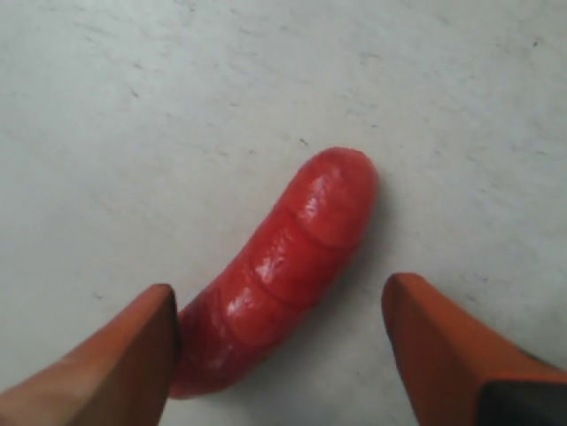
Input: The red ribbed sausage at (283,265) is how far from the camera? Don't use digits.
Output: Twelve centimetres
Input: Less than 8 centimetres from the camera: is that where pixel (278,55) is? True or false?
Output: False
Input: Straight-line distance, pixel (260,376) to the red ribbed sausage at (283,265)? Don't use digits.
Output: Five centimetres
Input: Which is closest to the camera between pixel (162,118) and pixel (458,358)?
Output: Pixel (458,358)
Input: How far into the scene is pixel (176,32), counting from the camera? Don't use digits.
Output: Fifteen centimetres
